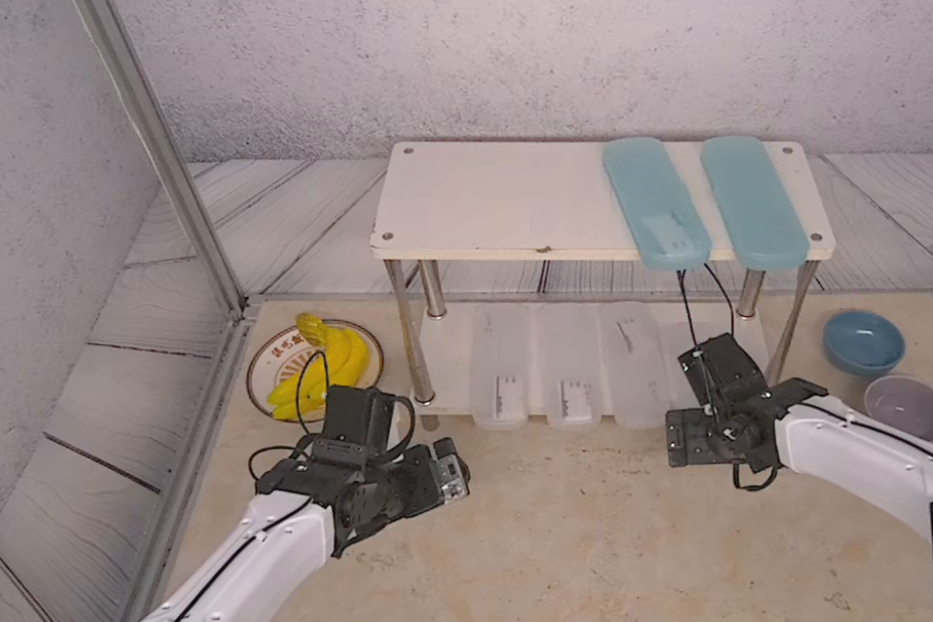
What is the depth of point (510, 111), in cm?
103.1
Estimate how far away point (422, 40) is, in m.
0.95
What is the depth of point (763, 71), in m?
0.99
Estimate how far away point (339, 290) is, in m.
1.27
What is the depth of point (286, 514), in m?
0.58
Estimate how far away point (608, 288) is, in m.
1.27
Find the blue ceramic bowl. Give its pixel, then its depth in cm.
(862, 341), 114.8 cm
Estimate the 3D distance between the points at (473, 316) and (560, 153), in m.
0.30
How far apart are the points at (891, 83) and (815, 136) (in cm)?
11.2
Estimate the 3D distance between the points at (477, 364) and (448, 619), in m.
0.34
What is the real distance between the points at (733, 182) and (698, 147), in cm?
7.0
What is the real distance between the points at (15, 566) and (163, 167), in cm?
54.9
